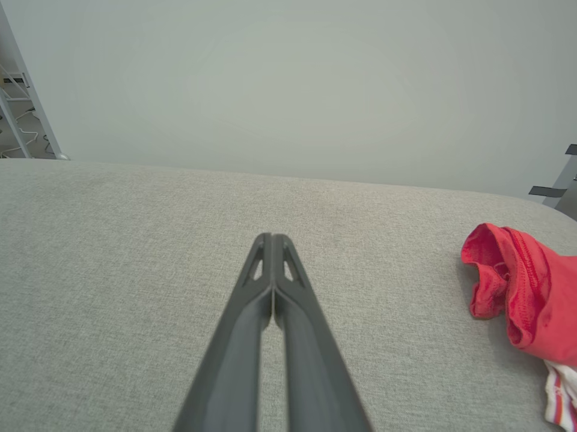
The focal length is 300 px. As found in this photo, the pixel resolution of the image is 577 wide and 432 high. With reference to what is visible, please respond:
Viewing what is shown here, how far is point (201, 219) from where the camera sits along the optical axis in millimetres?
345

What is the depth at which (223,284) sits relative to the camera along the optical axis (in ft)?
0.879

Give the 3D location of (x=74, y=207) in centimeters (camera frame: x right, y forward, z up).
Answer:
(-27.4, 35.3, 1.0)

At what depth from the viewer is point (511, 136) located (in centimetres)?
58.0

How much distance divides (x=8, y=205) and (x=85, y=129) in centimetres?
44.4

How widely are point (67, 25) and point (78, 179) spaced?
0.405 metres

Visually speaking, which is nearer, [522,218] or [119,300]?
[119,300]

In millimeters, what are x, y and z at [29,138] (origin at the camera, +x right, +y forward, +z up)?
(-1474, 1520, 441)

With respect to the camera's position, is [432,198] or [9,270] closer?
[9,270]

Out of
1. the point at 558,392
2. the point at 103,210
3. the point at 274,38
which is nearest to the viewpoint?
the point at 558,392

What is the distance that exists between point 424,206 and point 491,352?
213 millimetres

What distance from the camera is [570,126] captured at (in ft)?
1.825

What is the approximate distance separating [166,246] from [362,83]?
0.463m

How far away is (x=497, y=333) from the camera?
25.0cm

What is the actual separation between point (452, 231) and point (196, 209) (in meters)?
0.310

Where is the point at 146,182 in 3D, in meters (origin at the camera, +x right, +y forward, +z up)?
(-0.212, 0.422, 0.050)

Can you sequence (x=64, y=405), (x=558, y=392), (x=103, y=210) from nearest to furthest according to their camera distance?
(x=64, y=405) < (x=558, y=392) < (x=103, y=210)

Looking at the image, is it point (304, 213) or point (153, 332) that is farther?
point (304, 213)

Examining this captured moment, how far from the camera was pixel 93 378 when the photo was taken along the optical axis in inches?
7.71

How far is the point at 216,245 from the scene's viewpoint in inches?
12.18

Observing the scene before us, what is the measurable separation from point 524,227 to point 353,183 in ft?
0.726

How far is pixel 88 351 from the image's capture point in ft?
0.689

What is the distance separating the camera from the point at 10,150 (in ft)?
4.423
